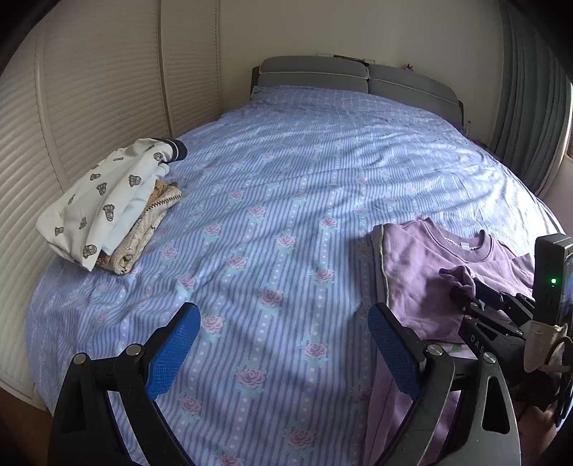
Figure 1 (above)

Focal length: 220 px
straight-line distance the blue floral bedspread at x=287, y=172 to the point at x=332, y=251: 208 mm.
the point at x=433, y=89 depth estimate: 1180 mm.
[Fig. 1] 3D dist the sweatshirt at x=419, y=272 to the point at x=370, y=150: 397 mm.
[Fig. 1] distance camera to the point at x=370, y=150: 503 mm.
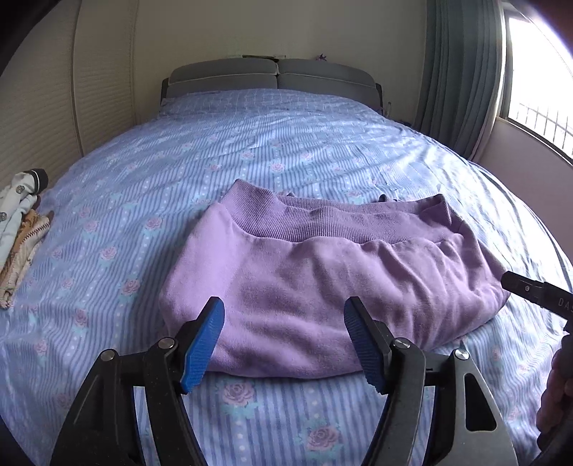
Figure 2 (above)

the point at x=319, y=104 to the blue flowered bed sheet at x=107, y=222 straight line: 1269 mm.
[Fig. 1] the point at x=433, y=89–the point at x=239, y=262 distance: 2080 mm.
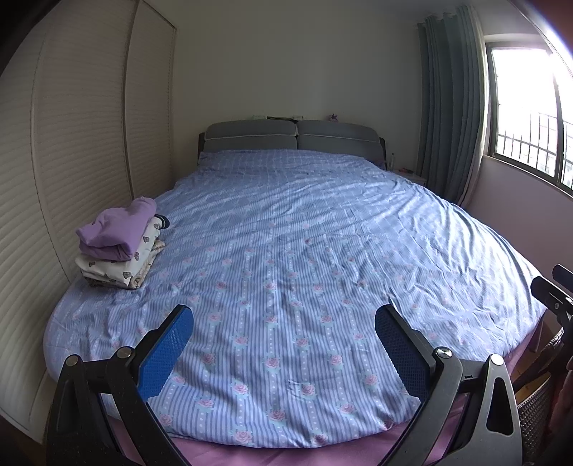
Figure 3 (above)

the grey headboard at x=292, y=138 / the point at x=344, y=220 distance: 1522 mm.
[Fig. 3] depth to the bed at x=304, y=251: 556 mm.
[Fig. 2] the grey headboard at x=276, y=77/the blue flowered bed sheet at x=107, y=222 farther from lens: The grey headboard.
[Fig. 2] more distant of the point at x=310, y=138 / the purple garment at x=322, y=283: The point at x=310, y=138.
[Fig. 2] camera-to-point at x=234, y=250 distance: 184 mm.
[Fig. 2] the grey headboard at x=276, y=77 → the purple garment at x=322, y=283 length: 1801 mm.
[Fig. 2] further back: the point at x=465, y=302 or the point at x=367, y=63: The point at x=367, y=63.
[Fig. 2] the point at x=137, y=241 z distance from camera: 206 mm.
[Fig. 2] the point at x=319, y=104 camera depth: 1104 mm.
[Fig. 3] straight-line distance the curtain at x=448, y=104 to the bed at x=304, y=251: 2369 mm.
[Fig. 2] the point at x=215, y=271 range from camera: 157 mm.
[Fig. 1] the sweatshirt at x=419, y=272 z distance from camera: 225 mm.
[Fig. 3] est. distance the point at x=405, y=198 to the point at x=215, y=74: 2206 mm.
